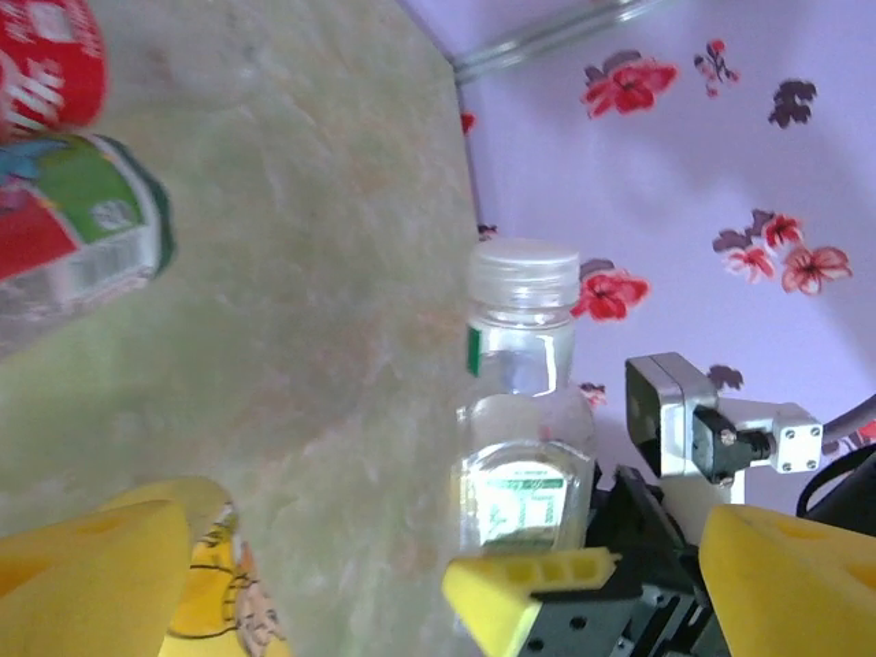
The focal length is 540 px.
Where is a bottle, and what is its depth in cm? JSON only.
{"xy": [524, 471], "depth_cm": 19.2}
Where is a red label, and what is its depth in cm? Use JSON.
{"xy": [52, 58], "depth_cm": 17.3}
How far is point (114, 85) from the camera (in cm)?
25.8
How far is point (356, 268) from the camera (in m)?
0.430
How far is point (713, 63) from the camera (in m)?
0.660
